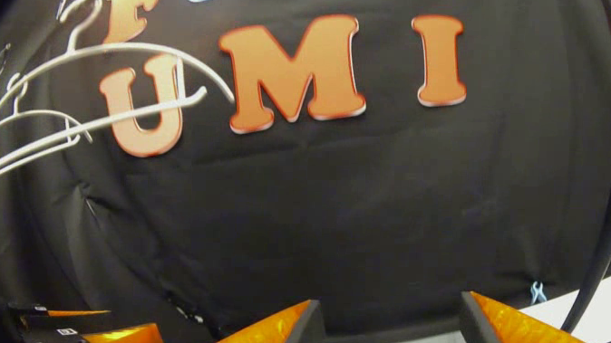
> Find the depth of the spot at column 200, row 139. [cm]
81.3 cm
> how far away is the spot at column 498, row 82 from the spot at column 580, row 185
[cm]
65.8 cm
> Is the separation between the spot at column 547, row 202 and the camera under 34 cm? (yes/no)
No
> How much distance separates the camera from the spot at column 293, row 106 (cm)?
77.1 cm
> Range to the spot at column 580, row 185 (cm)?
77.3 cm
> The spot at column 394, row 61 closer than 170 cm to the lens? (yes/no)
Yes
